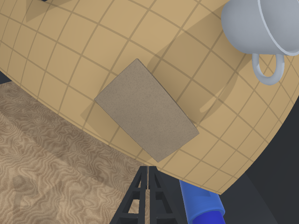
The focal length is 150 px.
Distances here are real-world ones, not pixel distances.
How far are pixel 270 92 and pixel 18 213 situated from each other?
0.563 m

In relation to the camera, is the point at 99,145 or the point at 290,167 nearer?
the point at 290,167

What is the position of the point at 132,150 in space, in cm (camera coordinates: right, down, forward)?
(-2.5, 5.9, 21.8)

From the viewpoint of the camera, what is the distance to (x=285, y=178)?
343 mm

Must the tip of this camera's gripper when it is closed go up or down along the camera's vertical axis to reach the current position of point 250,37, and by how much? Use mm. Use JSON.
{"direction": "up", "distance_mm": 120}

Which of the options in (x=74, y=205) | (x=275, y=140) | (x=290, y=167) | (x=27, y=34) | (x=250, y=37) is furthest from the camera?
(x=275, y=140)

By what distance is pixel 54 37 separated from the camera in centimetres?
16.1

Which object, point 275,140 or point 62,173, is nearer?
point 62,173

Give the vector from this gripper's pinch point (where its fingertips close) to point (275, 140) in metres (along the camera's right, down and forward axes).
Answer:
(0.544, 0.078, 0.364)

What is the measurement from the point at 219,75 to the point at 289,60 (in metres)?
0.155

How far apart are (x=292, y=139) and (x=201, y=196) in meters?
0.468

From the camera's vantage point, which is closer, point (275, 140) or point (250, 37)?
point (250, 37)

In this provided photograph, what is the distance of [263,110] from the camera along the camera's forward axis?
0.195 m

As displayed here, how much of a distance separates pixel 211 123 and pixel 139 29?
0.160 m

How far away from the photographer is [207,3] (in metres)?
0.147

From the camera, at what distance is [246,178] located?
106.8cm

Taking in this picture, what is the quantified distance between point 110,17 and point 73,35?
0.055 m

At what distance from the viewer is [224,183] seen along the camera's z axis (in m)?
0.245

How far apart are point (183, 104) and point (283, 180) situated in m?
0.539

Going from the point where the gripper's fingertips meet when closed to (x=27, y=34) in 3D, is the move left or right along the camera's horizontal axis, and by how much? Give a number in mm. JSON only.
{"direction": "left", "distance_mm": 189}

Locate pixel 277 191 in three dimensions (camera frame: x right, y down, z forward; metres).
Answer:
(0.468, 0.291, 0.344)

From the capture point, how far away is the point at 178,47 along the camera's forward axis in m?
0.169

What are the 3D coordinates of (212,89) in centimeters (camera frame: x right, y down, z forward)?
(8.5, -3.0, 18.6)

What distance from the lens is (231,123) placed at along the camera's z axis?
203 millimetres

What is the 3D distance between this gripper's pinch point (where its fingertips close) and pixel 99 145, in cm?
55.0

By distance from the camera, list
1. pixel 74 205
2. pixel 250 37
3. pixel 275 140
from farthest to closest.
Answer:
1. pixel 275 140
2. pixel 74 205
3. pixel 250 37

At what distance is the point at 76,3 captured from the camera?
14.6cm
